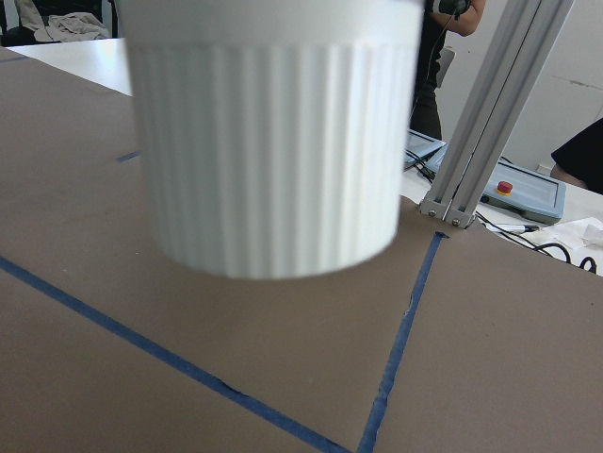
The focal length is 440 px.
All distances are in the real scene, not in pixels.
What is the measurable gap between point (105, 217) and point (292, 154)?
0.348 metres

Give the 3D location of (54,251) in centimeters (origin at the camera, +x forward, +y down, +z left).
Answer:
(39.2, 2.4, 22.4)

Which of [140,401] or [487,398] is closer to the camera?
[140,401]

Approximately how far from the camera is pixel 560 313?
0.471 meters

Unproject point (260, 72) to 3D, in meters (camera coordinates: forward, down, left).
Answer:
(0.152, -0.053, 0.015)

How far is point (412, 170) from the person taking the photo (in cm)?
100.0

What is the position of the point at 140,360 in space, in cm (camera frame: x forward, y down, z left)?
(31.4, 9.8, 11.7)

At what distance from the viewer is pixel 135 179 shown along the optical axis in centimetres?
52.7

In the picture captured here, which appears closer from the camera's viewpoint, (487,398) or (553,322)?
(487,398)

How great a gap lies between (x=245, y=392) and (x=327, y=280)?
15.6 centimetres

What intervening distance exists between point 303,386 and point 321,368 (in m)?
0.024

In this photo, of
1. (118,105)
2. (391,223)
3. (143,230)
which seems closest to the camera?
(391,223)

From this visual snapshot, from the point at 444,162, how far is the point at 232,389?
0.385 metres

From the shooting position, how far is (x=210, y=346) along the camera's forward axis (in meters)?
0.338

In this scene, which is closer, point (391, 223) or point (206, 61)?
point (206, 61)

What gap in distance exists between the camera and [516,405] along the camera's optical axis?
0.352 m

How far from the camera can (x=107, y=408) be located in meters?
0.279

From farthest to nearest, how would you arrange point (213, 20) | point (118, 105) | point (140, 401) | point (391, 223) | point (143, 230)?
point (118, 105)
point (143, 230)
point (140, 401)
point (391, 223)
point (213, 20)

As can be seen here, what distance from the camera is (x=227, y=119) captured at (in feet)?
0.525

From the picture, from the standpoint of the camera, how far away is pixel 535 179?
1031 mm

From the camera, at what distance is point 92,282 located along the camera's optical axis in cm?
36.9

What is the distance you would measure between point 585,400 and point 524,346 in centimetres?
6.3

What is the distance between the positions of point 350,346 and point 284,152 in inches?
9.66
